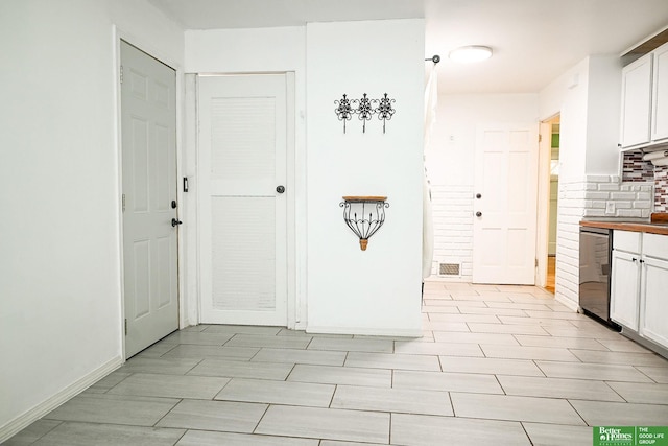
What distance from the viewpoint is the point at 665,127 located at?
362 cm

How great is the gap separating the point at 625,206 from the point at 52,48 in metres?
4.73

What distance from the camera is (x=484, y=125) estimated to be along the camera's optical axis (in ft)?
19.1

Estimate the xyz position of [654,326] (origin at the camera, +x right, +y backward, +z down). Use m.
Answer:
(2.20, -3.12, 0.71)

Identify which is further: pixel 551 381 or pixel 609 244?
pixel 609 244

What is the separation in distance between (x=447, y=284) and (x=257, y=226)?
119 inches

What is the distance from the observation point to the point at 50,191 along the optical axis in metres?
2.27

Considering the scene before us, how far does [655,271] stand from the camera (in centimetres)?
313

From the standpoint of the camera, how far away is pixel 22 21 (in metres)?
2.09

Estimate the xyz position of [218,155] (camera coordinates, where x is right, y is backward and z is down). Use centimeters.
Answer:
(-96, -380, -57)

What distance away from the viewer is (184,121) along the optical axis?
3730 mm

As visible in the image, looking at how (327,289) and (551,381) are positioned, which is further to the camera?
(327,289)

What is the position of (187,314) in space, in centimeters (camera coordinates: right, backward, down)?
(-124, -385, 78)

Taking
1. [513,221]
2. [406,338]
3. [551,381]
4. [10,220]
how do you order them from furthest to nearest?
[513,221]
[406,338]
[551,381]
[10,220]

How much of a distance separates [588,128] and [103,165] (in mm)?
4140

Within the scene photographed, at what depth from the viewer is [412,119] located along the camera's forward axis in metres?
3.51

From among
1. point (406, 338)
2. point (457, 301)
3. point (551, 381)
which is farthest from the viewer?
point (457, 301)

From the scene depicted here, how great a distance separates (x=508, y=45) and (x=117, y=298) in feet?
12.2

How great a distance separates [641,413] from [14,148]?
3.27 m

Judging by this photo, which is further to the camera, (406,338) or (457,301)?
(457,301)

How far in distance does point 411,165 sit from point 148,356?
7.67 feet

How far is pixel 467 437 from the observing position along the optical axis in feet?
6.73

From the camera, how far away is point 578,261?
4422mm
